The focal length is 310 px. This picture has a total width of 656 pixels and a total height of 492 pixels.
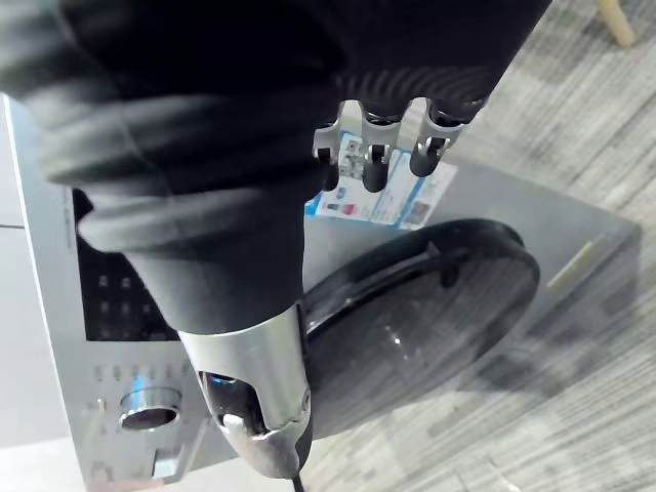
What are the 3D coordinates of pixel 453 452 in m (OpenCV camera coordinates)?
(0.351, 0.512, 0.814)

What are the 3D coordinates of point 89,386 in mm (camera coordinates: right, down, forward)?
(-204, 116, 276)

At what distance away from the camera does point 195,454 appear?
17.84 inches

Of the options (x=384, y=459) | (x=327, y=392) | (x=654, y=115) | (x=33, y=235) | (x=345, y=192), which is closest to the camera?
(x=33, y=235)

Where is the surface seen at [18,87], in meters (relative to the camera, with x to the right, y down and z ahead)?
(-0.043, -0.024, 0.044)

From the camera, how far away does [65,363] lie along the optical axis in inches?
9.77

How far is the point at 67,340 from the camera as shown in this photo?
23.4cm

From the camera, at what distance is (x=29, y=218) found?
0.170 metres

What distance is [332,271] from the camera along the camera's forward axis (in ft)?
0.968

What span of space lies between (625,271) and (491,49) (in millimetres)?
698

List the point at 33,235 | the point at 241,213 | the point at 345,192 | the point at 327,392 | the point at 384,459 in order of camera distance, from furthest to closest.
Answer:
the point at 384,459, the point at 327,392, the point at 345,192, the point at 33,235, the point at 241,213

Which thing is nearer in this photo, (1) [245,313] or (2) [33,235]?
(1) [245,313]

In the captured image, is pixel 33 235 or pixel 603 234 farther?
pixel 603 234

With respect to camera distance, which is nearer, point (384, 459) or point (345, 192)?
point (345, 192)

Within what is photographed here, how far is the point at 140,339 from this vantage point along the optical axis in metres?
0.256

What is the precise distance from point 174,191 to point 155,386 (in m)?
0.318

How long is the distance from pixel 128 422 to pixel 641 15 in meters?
0.974

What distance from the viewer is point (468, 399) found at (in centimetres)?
78.6

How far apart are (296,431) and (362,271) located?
0.200m

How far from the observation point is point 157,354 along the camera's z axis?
0.273 meters

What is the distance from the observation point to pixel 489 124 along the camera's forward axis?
2.428 ft

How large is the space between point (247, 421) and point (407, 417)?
100.4 cm

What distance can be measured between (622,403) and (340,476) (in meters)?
1.000
